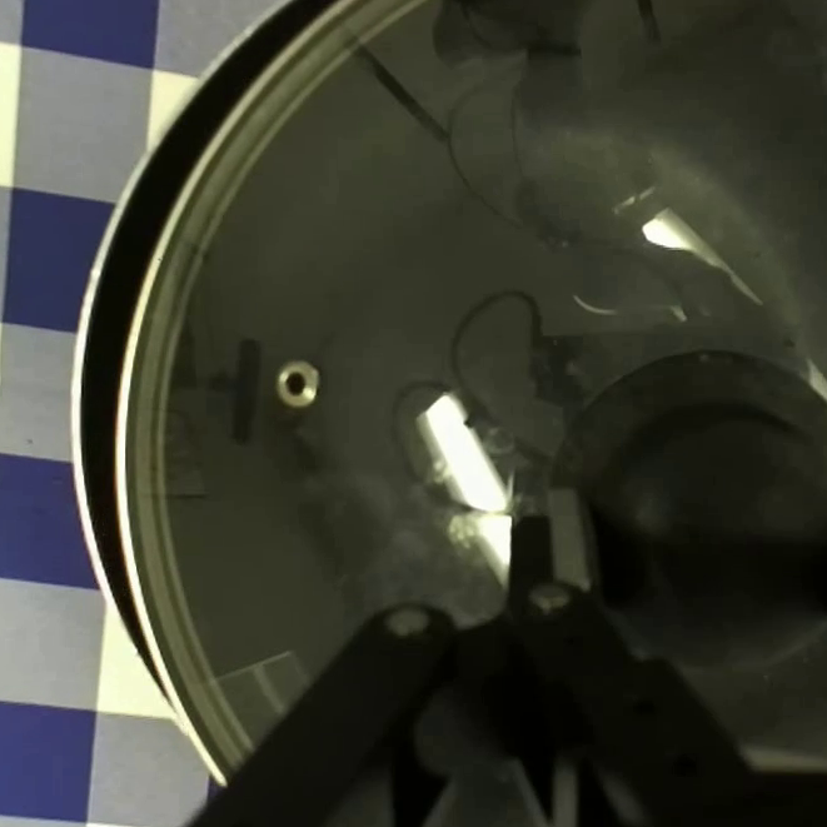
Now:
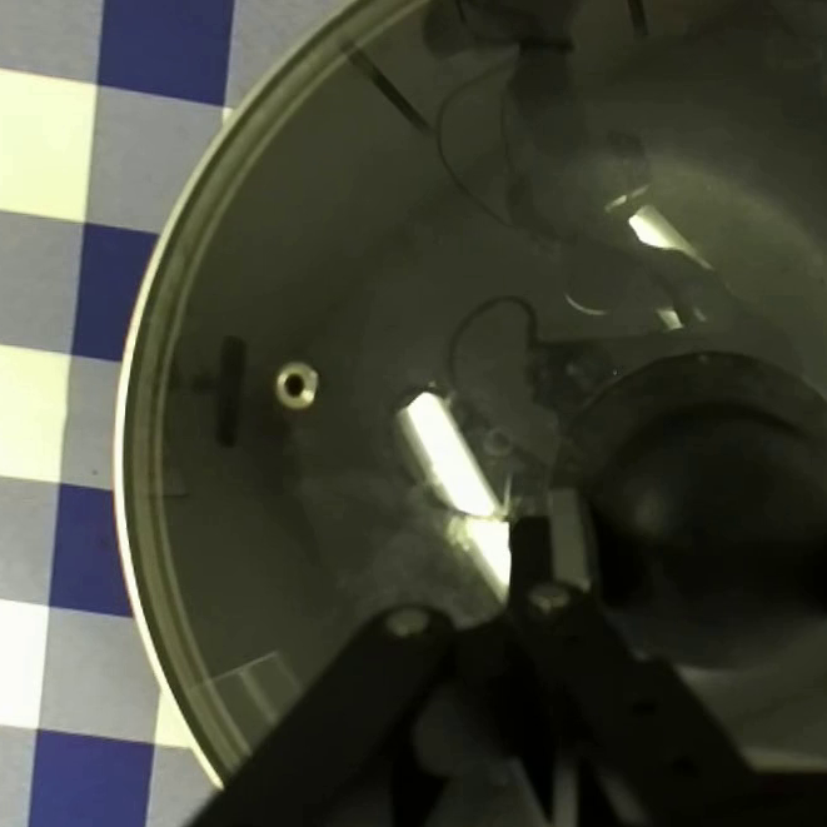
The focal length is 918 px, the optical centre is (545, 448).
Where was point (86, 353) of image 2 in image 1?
[21, 321]
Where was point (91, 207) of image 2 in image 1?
[19, 171]
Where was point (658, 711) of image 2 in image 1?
on the gripper
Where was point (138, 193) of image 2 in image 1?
[68, 157]
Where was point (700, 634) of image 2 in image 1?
moved
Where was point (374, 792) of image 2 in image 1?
on the gripper
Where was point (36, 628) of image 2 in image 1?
out of view
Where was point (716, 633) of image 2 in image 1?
moved
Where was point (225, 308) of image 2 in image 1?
moved
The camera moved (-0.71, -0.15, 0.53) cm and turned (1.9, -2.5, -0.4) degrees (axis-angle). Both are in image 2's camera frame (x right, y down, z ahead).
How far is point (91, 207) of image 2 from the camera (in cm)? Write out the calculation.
Same point in image 1: (19, 171)
Lens distortion: small
Corrected for the turn = (19, 171) rotated by (-1.9, 2.5, 0.4) degrees = (77, 207)
Disparity in x = 77 - 91 = -14 px
Pixels from centre = 77 - 545 = -468 px
Depth = (focal length · move right - pixels from centre · move ahead) / disparity = (918 · (-0.71) - (-468) · 0.53) / (-14) = (-651.78 - (-248.04)) / (-14) = -403.74 / (-14) = 28.8 cm
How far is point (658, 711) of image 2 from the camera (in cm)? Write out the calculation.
Same point in image 1: it moves with the camera, so can't triangulate
Depth by eye ≈ 9.6 cm
